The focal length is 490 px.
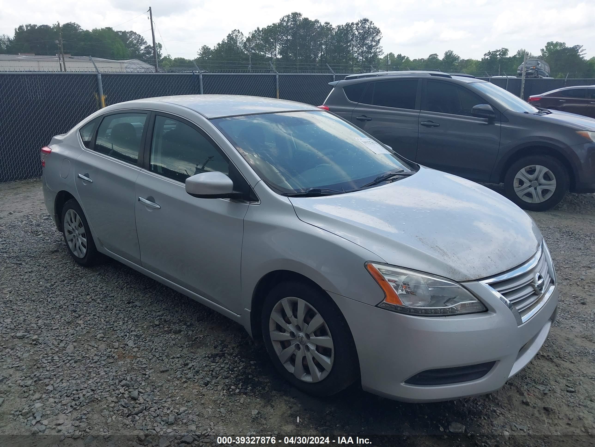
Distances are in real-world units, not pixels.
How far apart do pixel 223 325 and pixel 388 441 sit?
1.63 metres

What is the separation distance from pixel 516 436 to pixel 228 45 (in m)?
40.5

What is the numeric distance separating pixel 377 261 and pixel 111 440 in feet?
5.49

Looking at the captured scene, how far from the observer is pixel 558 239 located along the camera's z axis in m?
5.66

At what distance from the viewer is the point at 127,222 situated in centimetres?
392

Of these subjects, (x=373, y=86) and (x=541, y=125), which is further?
(x=373, y=86)

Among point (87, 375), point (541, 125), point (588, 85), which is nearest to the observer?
point (87, 375)

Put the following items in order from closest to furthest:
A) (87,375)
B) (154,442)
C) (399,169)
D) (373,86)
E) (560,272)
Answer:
(154,442) → (87,375) → (399,169) → (560,272) → (373,86)

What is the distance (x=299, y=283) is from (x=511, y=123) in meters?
5.36

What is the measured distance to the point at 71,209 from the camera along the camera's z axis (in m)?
4.70

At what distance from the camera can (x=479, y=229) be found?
2.80 m

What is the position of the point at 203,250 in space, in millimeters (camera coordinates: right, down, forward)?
(-629, 179, 3295)

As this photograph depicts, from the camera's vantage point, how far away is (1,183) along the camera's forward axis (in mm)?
9156

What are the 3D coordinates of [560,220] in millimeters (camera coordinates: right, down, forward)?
(3416, -41, 6398)

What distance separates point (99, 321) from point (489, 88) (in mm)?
6336

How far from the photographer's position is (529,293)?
8.70 ft

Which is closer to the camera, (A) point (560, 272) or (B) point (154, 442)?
(B) point (154, 442)

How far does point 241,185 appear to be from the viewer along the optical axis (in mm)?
3096

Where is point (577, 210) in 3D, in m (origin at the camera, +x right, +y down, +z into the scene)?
(3.94, -0.18, 6.93)

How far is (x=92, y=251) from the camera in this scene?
15.3 feet

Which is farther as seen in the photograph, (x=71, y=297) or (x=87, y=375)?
(x=71, y=297)

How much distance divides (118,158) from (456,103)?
5176 millimetres

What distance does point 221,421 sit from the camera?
8.89 ft
